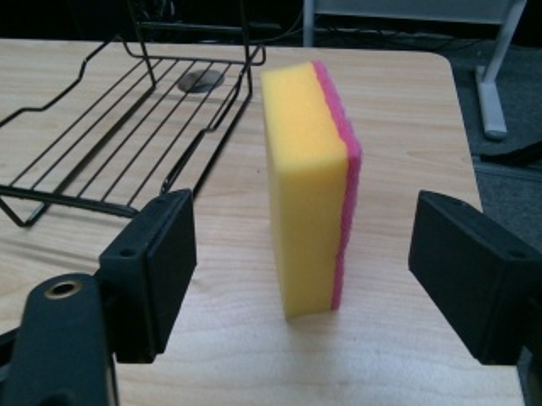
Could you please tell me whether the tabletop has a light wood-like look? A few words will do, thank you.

Yes, it does.

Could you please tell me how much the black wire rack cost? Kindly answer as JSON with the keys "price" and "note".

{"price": null, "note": "The price of the rack can't be told from the photo."}

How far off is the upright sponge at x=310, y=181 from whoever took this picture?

4.9 inches

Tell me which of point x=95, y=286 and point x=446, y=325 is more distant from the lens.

point x=446, y=325

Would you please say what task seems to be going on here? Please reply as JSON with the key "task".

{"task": "The gripper seems to be lining up to grasp the yellow and pink sponge standing between its open jaws."}

